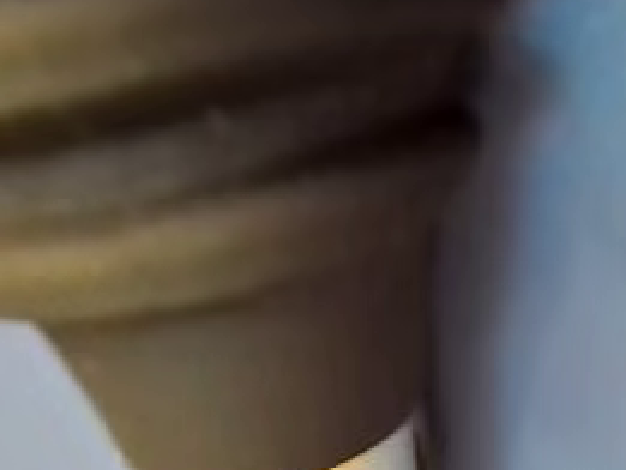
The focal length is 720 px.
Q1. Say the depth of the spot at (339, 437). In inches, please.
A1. 2.7 in

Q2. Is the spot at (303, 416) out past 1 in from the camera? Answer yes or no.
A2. Yes

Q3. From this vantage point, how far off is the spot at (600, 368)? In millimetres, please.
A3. 96 mm

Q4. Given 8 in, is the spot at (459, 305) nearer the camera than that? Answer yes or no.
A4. Yes

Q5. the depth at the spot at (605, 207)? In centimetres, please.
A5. 8.8 cm

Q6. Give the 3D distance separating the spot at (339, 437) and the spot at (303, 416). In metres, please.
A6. 0.005 m

